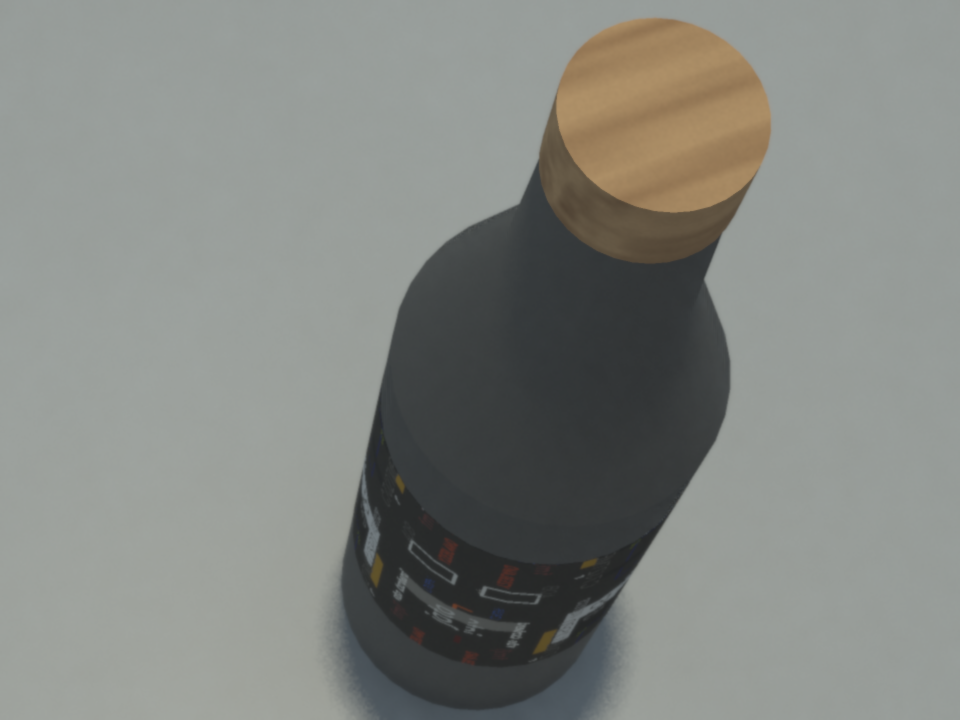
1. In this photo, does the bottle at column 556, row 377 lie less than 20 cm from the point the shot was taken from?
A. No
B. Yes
A. No
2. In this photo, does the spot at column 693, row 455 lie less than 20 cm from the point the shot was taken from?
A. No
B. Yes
A. No
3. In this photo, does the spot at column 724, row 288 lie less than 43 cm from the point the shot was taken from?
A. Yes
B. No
B. No
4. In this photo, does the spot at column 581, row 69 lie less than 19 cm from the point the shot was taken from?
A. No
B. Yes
A. No
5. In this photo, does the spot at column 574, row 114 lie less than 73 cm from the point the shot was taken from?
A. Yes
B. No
A. Yes
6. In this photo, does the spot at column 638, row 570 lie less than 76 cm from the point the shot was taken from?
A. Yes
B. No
A. Yes
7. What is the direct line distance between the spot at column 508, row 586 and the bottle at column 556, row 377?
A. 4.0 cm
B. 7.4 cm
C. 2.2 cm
B. 7.4 cm
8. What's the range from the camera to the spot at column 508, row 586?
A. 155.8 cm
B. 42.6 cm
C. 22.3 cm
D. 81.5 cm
B. 42.6 cm
